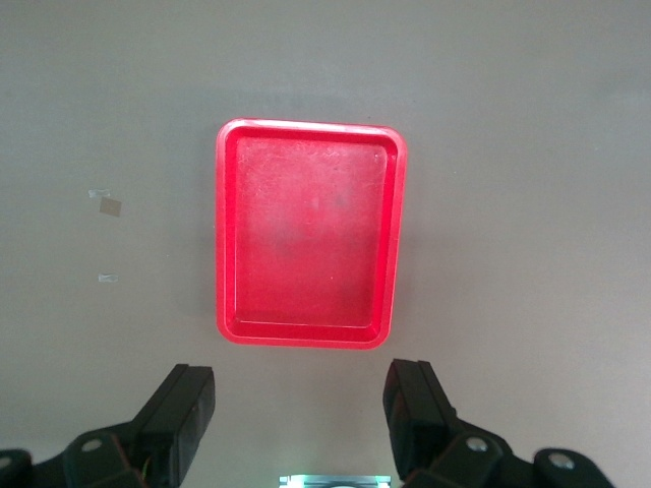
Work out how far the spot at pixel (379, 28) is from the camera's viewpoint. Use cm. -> About 53.8 cm
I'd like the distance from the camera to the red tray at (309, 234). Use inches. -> About 23.4 in
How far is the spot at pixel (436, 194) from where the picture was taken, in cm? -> About 58.8 cm
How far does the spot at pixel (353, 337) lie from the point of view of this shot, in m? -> About 0.612 m
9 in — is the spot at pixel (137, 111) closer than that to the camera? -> No
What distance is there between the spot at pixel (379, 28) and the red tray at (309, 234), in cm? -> About 30.4 cm
